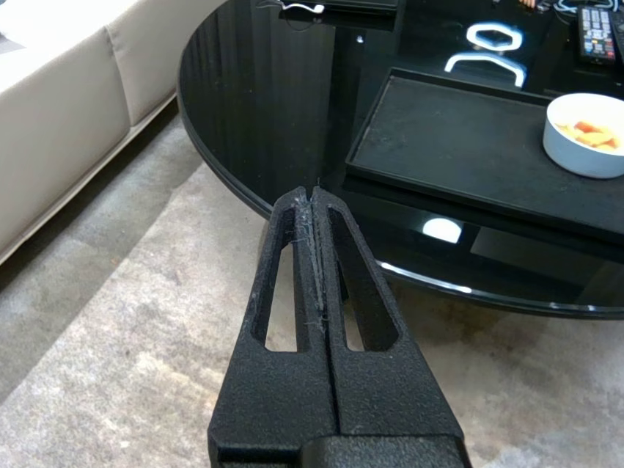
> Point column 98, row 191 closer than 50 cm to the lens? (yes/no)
no
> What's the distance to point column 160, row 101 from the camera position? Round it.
117 cm
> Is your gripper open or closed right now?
Closed
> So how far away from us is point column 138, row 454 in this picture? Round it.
73 cm
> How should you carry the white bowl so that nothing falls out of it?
Keep it level and move slowly
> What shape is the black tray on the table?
Rectangular
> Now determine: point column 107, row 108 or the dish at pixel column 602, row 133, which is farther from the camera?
point column 107, row 108
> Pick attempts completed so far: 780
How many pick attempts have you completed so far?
780 pick attempts
